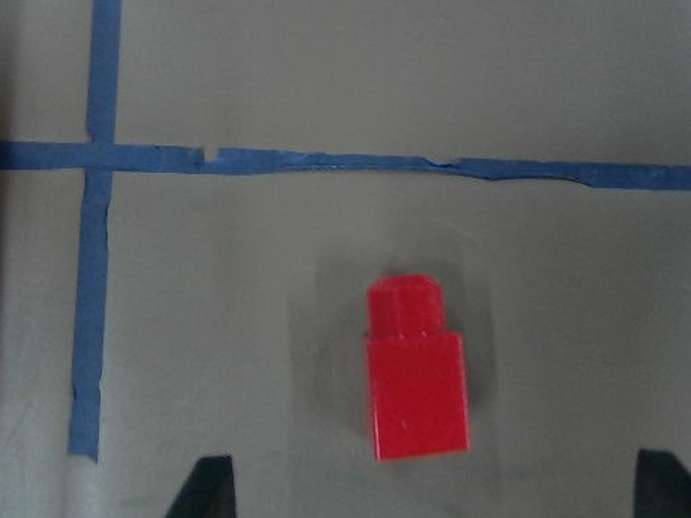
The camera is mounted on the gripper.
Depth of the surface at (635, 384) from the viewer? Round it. About 25 centimeters.
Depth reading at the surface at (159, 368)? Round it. About 24 centimeters.
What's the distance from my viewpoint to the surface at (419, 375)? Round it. About 21 centimeters.
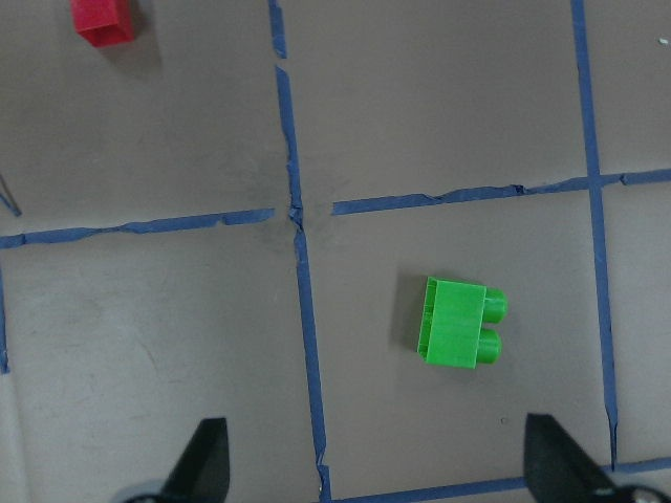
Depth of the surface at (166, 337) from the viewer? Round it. About 39 centimeters.
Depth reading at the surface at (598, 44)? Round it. About 38 centimeters.
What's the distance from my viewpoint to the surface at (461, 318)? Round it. About 36 centimeters.
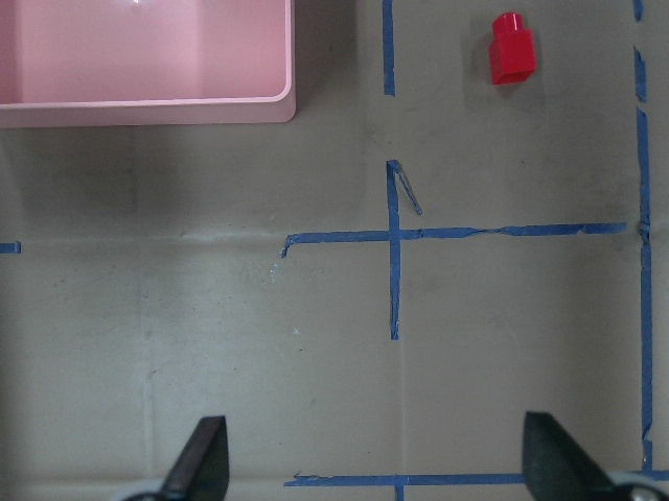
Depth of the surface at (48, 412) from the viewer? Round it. About 49 centimeters.
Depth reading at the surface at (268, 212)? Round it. About 47 centimeters.
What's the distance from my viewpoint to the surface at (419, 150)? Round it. About 47 centimeters.
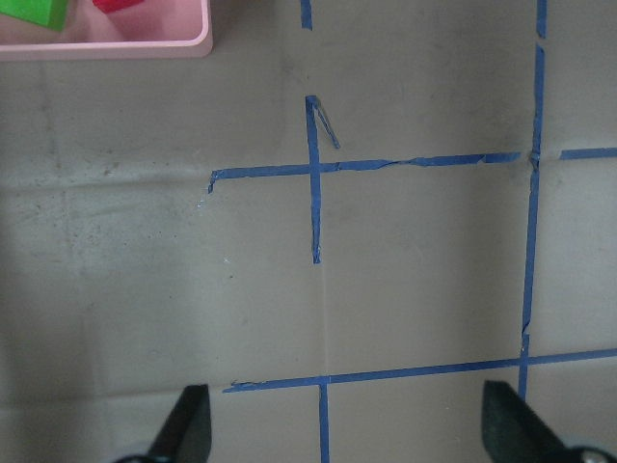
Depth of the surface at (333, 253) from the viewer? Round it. About 48 centimeters.
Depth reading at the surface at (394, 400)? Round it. About 53 centimeters.
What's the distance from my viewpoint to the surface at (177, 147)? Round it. About 45 centimeters.
